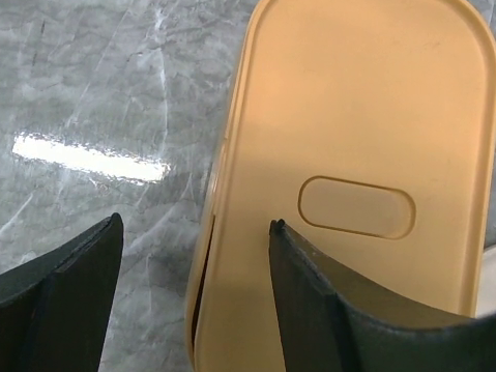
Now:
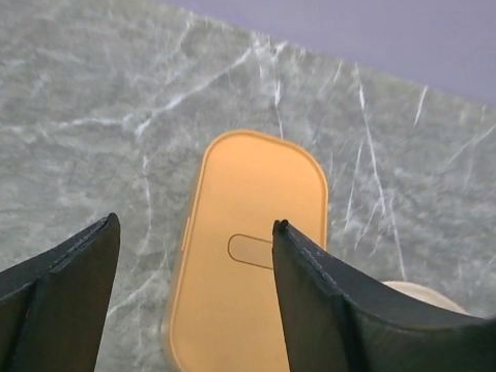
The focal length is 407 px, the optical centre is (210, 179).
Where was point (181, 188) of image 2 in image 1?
[219, 66]
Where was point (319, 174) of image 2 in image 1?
[480, 48]
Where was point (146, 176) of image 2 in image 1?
[160, 46]
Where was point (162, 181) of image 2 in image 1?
[186, 55]
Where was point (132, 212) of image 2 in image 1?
[136, 109]
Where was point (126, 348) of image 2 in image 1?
[130, 316]
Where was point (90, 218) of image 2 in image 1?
[70, 120]
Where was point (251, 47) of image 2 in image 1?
out of view
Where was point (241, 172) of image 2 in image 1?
[326, 45]
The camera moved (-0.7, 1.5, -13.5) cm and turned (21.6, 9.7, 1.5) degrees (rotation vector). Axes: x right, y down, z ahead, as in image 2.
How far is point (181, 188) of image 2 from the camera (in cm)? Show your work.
Match in image 1: (219, 66)
Lens distortion: small
Corrected for the turn = (219, 66) rotated by (-21.6, -9.7, -1.5) degrees = (149, 223)
Parallax in y = 223 − 188 = 35 px
Pixels from centre = 223 − 179 = 44 px
Depth = (focal length × move down − pixels from centre × move ahead) ÷ parallax = (407 × 1.5 − 44 × (-13.5)) ÷ 35 = (610.5 − (-594)) ÷ 35 = 1204.5 ÷ 35 = 34.4 cm
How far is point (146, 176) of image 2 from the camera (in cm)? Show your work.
Match in image 1: (160, 46)
Lens distortion: small
Corrected for the turn = (160, 46) rotated by (-21.6, -9.7, -1.5) degrees = (90, 205)
Parallax in x = 90 − 146 = -56 px
Pixels from centre = 90 − 210 = -120 px
Depth = (focal length × move right − pixels from centre × move ahead) ÷ parallax = (407 × (-0.7) − (-120) × (-13.5)) ÷ (-56) = (-284.9 − 1620) ÷ (-56) = -1904.9 ÷ (-56) = 34.0 cm
